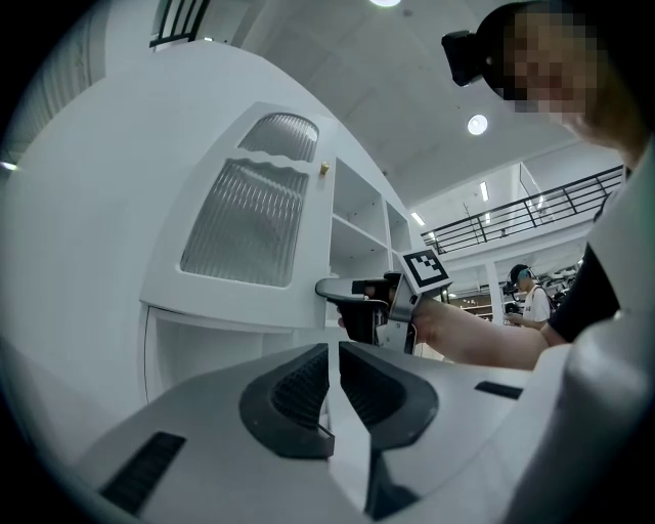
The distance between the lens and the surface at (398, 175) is 4.581 meters.
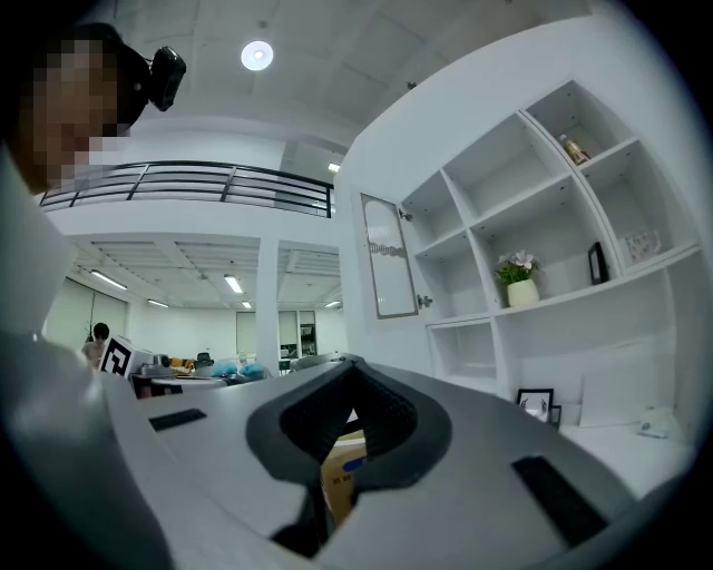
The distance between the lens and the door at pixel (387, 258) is 0.673 meters.
